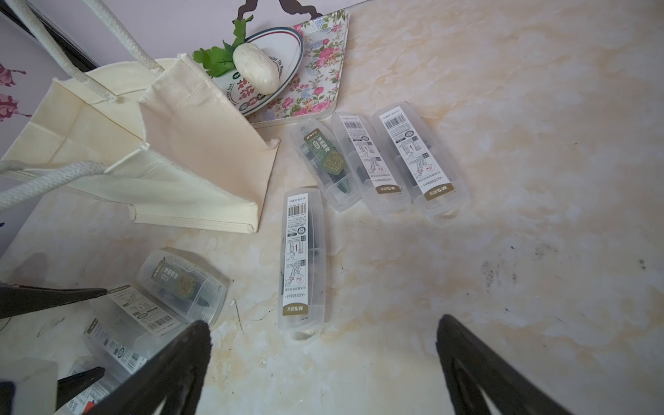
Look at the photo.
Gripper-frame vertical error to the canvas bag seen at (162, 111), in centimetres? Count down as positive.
-6.2
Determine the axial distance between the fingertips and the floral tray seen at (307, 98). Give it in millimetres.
304
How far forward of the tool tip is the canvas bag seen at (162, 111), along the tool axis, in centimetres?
14.9
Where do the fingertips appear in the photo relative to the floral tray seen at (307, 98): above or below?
below
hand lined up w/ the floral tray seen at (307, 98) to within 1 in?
nope
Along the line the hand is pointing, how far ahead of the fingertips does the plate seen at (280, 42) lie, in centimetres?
41.1
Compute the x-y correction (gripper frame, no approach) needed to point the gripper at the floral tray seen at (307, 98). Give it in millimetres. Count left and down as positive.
26, -59
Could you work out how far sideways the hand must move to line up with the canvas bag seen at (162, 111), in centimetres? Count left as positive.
14.2
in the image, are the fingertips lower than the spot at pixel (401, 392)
nope
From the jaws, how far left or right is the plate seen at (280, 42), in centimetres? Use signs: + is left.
7.9
